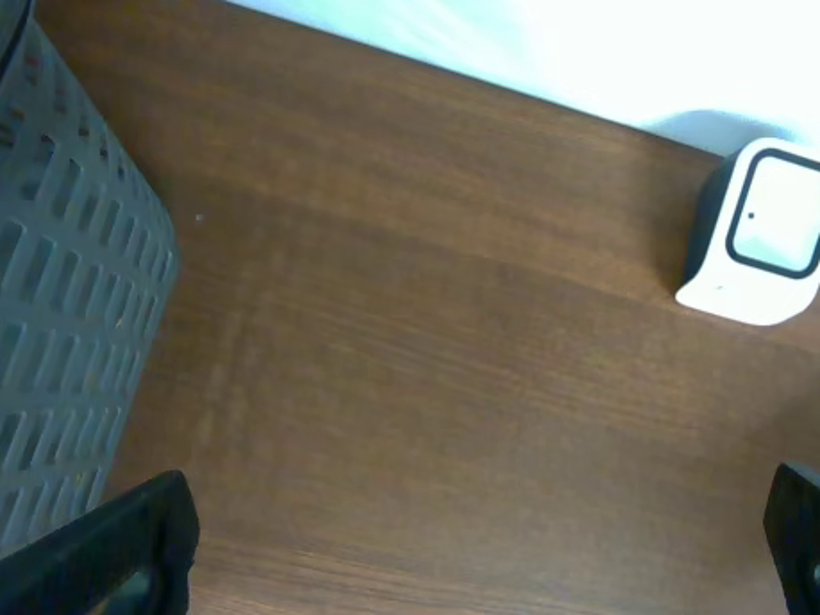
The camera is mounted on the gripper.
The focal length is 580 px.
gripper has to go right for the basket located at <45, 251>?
no
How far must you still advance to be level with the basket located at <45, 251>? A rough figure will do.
6 inches
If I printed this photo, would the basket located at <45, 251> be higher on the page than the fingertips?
yes
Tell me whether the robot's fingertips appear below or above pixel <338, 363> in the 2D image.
below
